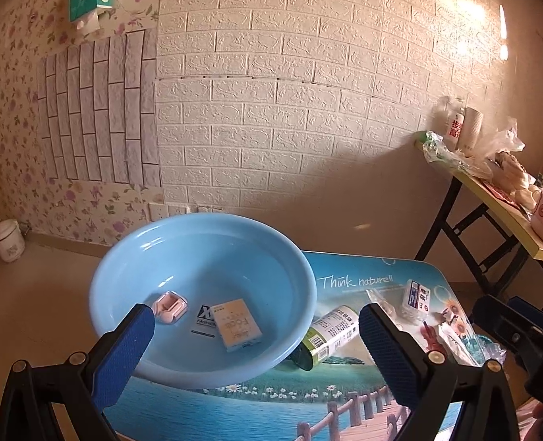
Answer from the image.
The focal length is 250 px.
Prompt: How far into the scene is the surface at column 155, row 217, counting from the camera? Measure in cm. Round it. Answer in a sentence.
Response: From where the picture was taken, the surface at column 155, row 217 is about 92 cm away.

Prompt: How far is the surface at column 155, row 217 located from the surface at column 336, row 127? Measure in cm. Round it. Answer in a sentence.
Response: The segment joining the surface at column 155, row 217 and the surface at column 336, row 127 has a length of 77 cm.

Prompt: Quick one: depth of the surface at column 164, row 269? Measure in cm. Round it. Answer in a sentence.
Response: In camera coordinates, the surface at column 164, row 269 has a depth of 32 cm.

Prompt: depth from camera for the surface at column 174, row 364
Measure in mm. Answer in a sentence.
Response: The z-distance from the camera to the surface at column 174, row 364 is 233 mm.

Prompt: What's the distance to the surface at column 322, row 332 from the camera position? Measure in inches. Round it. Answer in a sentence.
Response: The surface at column 322, row 332 lies at roughly 10 in from the camera.

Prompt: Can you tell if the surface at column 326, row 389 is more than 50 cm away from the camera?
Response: Nope

